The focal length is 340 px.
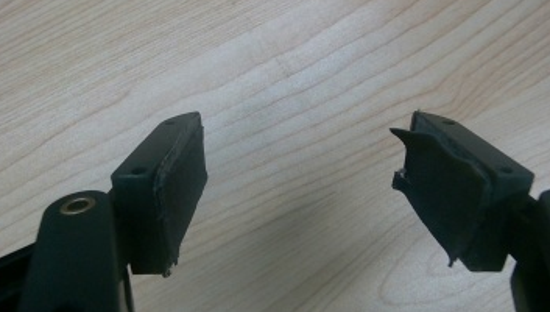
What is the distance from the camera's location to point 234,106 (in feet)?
0.50

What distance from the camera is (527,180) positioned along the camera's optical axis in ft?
0.23

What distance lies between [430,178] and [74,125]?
0.501 feet

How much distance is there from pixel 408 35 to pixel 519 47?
49mm

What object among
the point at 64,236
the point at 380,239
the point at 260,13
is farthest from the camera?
the point at 260,13

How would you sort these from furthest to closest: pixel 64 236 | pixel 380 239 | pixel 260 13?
pixel 260 13 > pixel 380 239 > pixel 64 236

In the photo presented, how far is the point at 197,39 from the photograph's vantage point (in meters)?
0.16

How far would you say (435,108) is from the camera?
0.476ft

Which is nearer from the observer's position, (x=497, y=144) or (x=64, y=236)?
(x=64, y=236)

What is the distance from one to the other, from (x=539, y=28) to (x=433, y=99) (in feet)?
0.20

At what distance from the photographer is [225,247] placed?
14.1 centimetres

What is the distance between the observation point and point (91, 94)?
161 millimetres

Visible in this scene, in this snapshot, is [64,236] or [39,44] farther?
[39,44]

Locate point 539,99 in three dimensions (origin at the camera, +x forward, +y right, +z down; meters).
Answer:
(0.142, 0.115, -0.025)

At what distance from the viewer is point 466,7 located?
154 millimetres

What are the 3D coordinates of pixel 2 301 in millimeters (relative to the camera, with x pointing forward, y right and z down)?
(63, -49, 26)

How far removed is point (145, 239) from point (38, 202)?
0.10 m

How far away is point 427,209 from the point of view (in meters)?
0.10

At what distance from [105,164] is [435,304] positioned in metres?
0.15

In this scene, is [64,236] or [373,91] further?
[373,91]

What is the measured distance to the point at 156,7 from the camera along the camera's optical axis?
16.8 cm

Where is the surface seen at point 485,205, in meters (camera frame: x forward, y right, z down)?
(0.073, 0.046, 0.011)

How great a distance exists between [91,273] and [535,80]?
17.7cm
